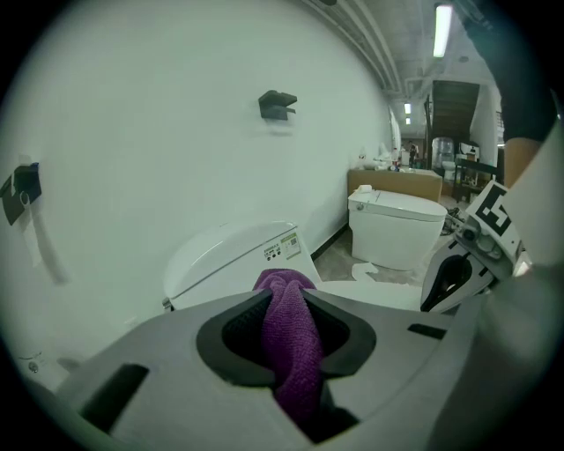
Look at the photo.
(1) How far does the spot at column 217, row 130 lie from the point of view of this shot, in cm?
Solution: Roughly 42.7 cm.
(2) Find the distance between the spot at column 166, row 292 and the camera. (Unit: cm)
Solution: Around 19.7 cm.
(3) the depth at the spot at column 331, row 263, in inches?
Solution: The camera is 39.9 in from the spot at column 331, row 263.
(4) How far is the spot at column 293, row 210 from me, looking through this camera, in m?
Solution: 0.796 m, roughly.
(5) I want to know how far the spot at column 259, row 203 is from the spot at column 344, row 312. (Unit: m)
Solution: They're about 0.608 m apart.
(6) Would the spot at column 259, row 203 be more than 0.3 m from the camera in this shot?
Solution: yes
